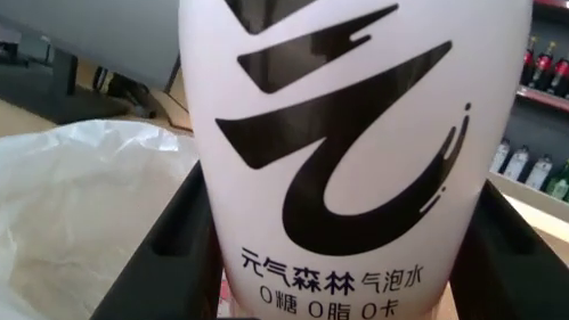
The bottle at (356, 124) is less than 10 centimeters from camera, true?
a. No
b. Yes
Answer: b.
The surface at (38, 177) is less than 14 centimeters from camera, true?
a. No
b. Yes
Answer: a.
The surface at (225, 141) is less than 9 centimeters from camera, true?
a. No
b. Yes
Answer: b.
